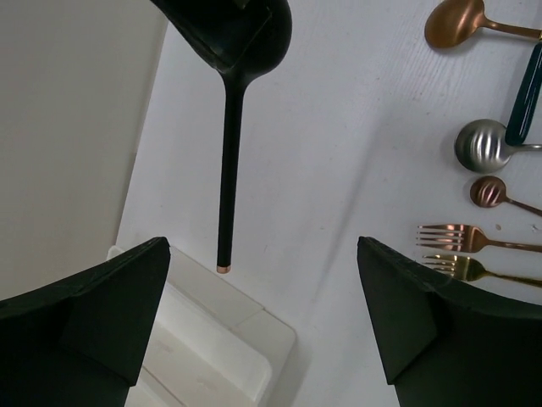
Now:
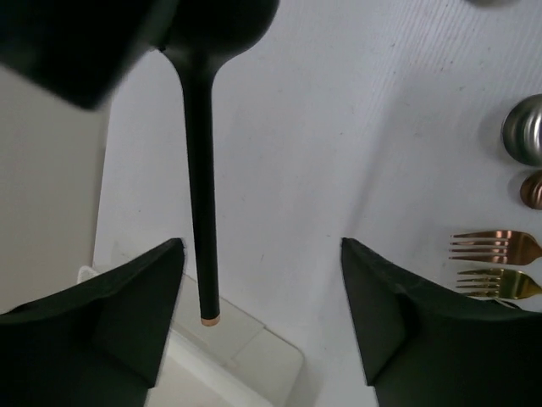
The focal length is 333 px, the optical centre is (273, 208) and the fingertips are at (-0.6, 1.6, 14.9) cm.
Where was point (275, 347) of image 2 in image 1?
[272, 324]
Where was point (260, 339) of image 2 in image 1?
[259, 317]
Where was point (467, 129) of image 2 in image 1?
[431, 144]
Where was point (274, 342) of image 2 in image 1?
[271, 321]
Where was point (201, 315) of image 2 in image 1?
[217, 263]
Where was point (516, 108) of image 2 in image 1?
[464, 129]
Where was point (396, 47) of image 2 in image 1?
[380, 81]
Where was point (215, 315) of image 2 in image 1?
[228, 264]
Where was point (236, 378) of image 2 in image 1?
[238, 340]
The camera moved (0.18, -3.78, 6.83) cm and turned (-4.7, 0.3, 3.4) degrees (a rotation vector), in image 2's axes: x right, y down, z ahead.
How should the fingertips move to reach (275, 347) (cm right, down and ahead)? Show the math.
Match in image 1: (272, 324)
Lens distortion: small
Without the rotation = (272, 324) rotated by (4.7, -0.3, -3.4) degrees = (276, 294)
Parallax in y = 294 - 347 = -53 px
Pixels from centre = 294 - 208 = 86 px
Depth = (focal length * move down - pixels from centre * move ahead) / parallax = (333 * (-3.78) - 86 * 6.83) / (-53) = (-1258.74 - 587.38) / (-53) = -1846.12 / (-53) = 34.8 cm
Right of the camera = (x - centre x) * depth / focal length = (275 - 273) * 34.8 / 333 = 0.2 cm
Down from the camera = (y - centre y) * depth / focal length = (347 - 208) * 34.8 / 333 = 14.5 cm
From the fingertips = (right, down, depth) - fingertips = (0.2, 14.5, 34.8) - (-0.6, 1.6, 14.9) = (0.8, 12.9, 19.9) cm
Between the fingers? no
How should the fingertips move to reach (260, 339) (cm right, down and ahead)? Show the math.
Match in image 1: (259, 317)
Lens distortion: small
Without the rotation = (259, 317) rotated by (4.7, -0.3, -3.4) degrees = (263, 288)
Parallax in y = 288 - 339 = -51 px
Pixels from centre = 288 - 208 = 80 px
Depth = (focal length * move down - pixels from centre * move ahead) / parallax = (333 * (-3.78) - 80 * 6.83) / (-51) = (-1258.74 - 546.4) / (-51) = -1805.14 / (-51) = 35.4 cm
Right of the camera = (x - centre x) * depth / focal length = (260 - 273) * 35.4 / 333 = -1.4 cm
Down from the camera = (y - centre y) * depth / focal length = (339 - 208) * 35.4 / 333 = 13.9 cm
From the fingertips = (right, down, depth) - fingertips = (-1.4, 13.9, 35.4) - (-0.6, 1.6, 14.9) = (-0.8, 12.3, 20.5) cm
Between the fingers? no
